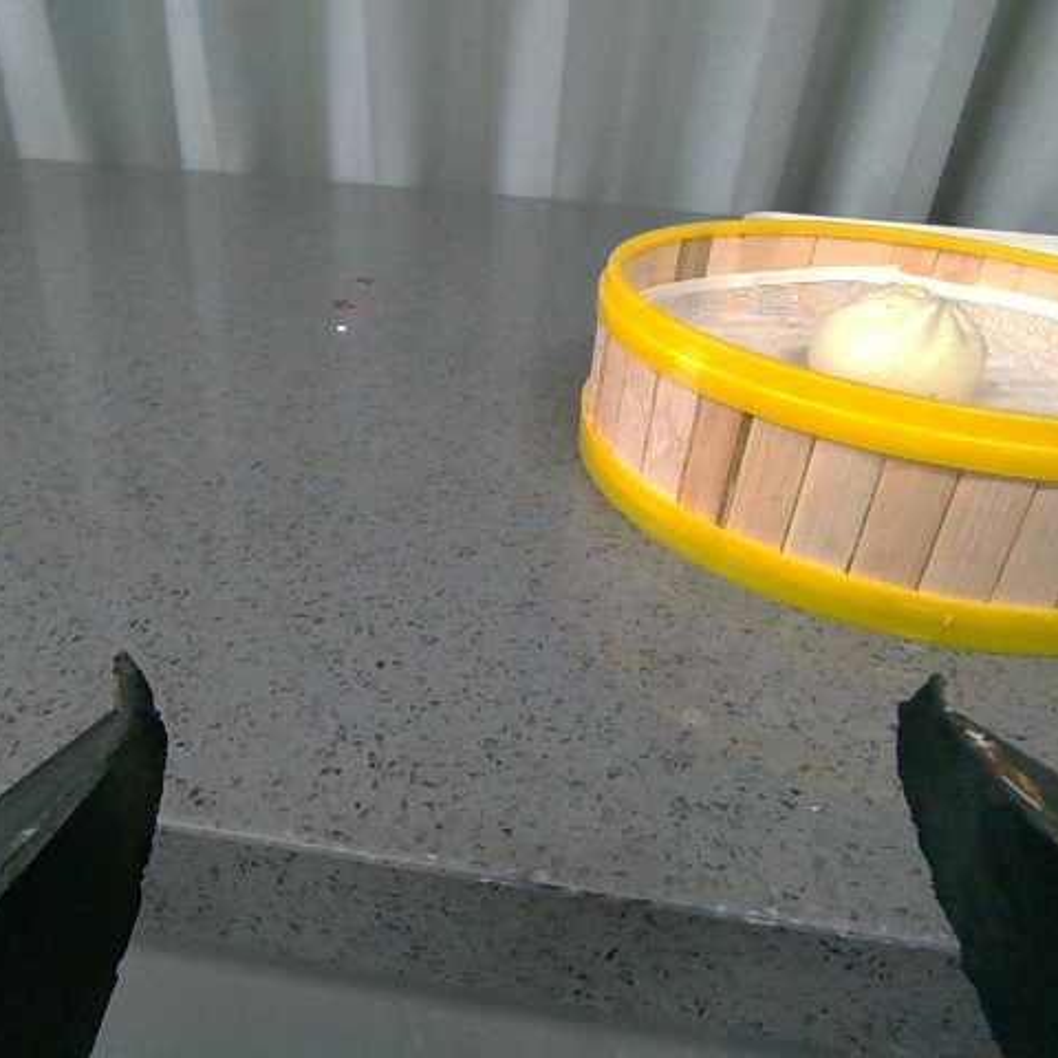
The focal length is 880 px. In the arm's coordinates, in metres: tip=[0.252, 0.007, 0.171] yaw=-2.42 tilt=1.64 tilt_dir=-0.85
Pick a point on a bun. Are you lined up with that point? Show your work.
Bun: pixel (902, 340)
Spot straight below the gripper: below the image
Error right in the image ≈ 0.147 m
Error up in the image ≈ 0.212 m
Image right, in the arm's axes = (cos(yaw), sin(yaw)) = (cos(-2.42), sin(-2.42)) = (-0.751, -0.661)
Image up, in the arm's axes = (-sin(yaw), cos(yaw)) = (0.661, -0.751)
Move = error right * image right + error up * image up = 0.147 * (-0.751, -0.661) + 0.212 * (0.661, -0.751) = (0.030, -0.256) m
New position = tip + move = (0.252, 0.007) + (0.030, -0.256) = (0.282, -0.249) m
Length of the move = sqrt(0.030^2 + (-0.256)^2) = 0.258 m
Lined up (within 0.02 m)? 0.258 >= 0.02, so no
